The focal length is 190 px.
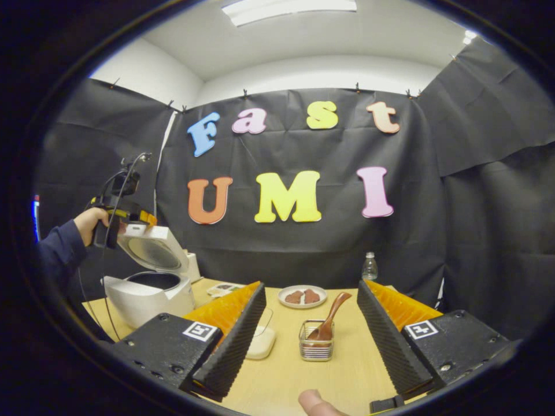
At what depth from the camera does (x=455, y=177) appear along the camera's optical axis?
62.8cm

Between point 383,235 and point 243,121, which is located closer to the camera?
point 383,235

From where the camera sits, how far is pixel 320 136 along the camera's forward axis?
1013 millimetres

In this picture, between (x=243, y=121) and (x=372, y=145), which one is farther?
(x=243, y=121)

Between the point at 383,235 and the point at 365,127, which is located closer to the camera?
the point at 383,235

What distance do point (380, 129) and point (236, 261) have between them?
1251 millimetres

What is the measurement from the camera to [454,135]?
0.58m

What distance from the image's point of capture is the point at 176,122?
1053 mm

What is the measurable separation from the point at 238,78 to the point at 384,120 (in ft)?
5.01

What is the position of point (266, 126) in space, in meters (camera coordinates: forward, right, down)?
(1.080, -0.091, -0.588)

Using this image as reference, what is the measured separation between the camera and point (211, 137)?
1.07m

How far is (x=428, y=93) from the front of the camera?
721 mm

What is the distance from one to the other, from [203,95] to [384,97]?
1.71 meters

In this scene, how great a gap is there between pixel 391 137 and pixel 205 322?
123.1 cm

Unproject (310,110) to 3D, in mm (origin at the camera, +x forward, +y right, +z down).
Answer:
(1058, 190, -734)

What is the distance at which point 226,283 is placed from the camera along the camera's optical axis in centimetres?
87.7

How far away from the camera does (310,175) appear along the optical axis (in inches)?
39.43
